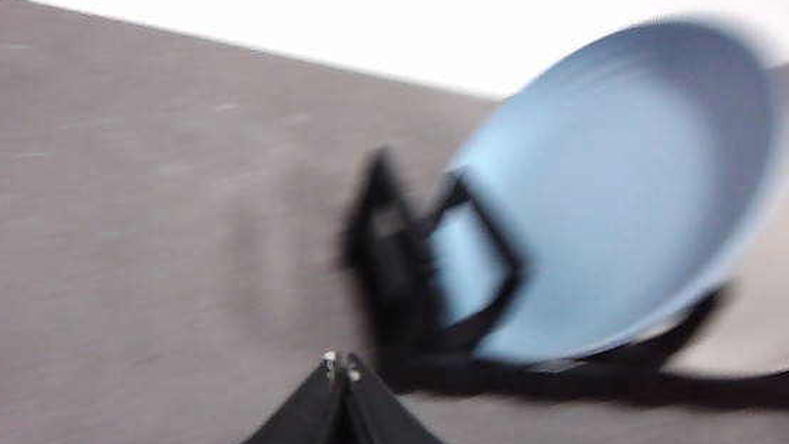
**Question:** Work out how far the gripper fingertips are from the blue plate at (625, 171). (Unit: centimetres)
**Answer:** 28.3

